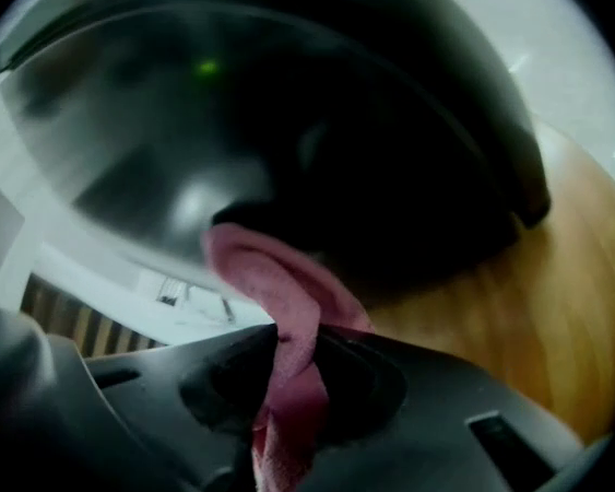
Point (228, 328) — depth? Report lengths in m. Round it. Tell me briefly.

Estimated at 1.15 m.

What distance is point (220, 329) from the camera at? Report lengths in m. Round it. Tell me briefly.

Estimated at 1.07 m.

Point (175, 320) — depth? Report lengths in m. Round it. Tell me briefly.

0.90 m, roughly.

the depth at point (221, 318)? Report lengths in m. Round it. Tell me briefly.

The depth is 1.21 m.

